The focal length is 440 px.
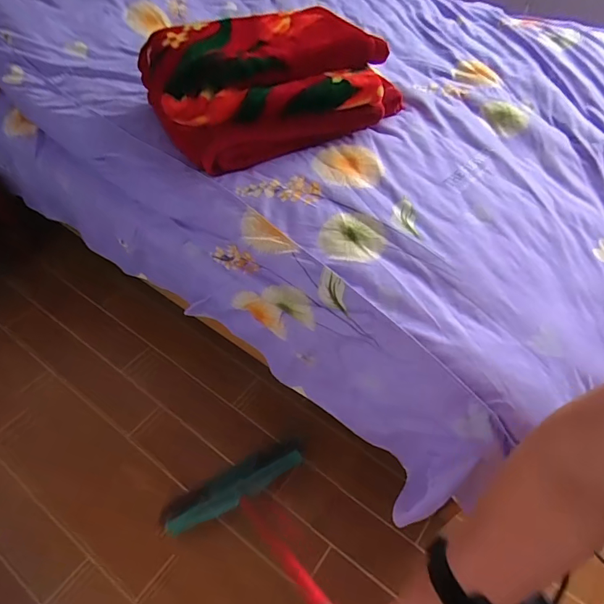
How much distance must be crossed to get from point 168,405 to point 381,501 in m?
0.64

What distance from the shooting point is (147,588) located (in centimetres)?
96.6

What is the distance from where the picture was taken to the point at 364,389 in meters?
0.82

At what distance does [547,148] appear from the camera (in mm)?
1104

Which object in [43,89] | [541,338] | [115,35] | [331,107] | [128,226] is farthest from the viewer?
[115,35]

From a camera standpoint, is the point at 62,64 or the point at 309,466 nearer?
the point at 309,466

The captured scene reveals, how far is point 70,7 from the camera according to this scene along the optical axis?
137.7 centimetres

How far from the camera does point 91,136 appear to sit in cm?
114.7

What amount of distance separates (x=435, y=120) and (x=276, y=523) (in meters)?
1.09

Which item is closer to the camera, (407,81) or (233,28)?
(233,28)

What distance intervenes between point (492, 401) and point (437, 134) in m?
0.70

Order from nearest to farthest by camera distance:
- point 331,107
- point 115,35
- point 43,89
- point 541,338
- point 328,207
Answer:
point 541,338, point 328,207, point 331,107, point 43,89, point 115,35

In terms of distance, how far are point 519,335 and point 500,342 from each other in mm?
45

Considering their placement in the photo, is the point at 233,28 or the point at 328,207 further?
the point at 233,28

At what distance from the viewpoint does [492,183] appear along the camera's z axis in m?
0.97

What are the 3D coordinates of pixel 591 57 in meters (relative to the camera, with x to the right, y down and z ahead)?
(0.953, -0.802, 1.437)

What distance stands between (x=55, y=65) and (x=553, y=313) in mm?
1454

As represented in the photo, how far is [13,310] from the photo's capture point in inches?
57.84

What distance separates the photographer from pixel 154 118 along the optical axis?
1123 mm

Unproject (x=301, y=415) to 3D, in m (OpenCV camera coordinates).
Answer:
(0.000, 0.322, 1.224)

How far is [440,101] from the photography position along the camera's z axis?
3.927 ft

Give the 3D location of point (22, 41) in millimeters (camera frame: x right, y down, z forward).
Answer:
(-801, -747, 1297)

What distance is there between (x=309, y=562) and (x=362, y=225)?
0.78m
